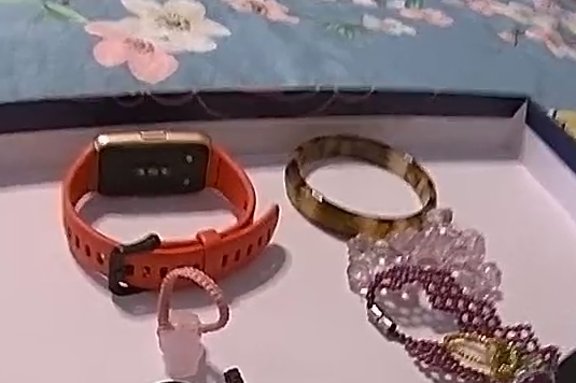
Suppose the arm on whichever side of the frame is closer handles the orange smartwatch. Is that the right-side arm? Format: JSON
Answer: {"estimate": "no"}
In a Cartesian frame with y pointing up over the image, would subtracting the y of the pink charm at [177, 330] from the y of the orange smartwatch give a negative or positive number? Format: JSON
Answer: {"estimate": "positive"}
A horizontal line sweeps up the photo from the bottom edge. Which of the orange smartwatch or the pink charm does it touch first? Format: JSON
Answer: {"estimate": "the pink charm"}
